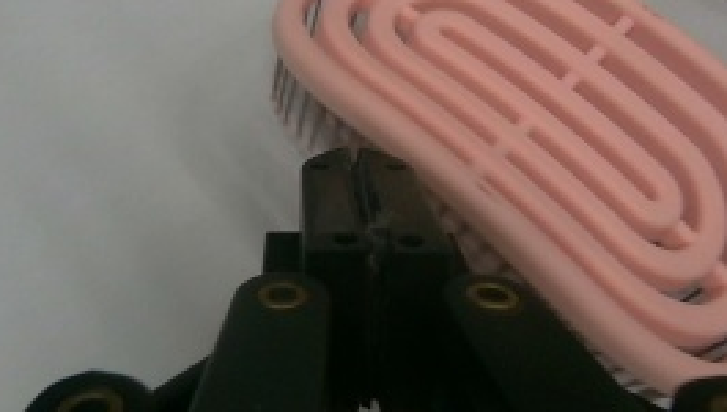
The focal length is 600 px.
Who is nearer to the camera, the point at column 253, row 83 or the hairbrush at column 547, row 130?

the hairbrush at column 547, row 130

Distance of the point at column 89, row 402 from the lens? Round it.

6 cm

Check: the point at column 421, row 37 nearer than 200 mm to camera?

yes

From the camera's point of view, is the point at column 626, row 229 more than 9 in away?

no

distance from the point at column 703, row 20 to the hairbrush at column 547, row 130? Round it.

12 cm

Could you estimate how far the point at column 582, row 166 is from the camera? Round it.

11 cm

